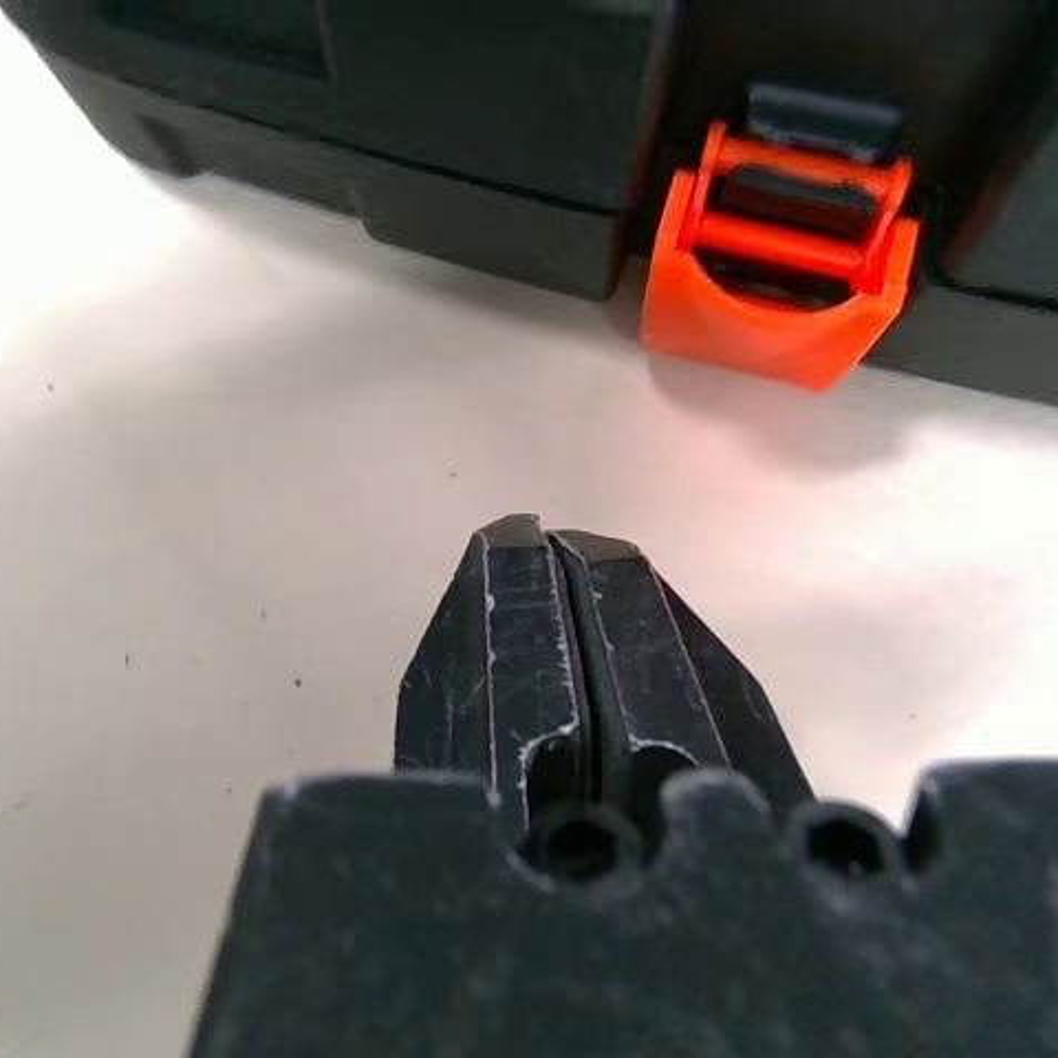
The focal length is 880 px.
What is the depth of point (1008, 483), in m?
0.119
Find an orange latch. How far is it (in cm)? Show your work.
Pixel: (757, 329)
Edge pixels: (658, 234), (907, 284)
Apparent span = sqrt((907 - 658)^2 + (284 - 234)^2) = 254 px
Real span: about 2.8 cm
Depth = focal length * real span / apparent span = 880 * 2.8 / 254 = 9.7 cm
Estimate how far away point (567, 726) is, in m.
0.064
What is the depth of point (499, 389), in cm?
13.0
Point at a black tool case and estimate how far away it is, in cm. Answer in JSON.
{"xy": [508, 137], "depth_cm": 9.9}
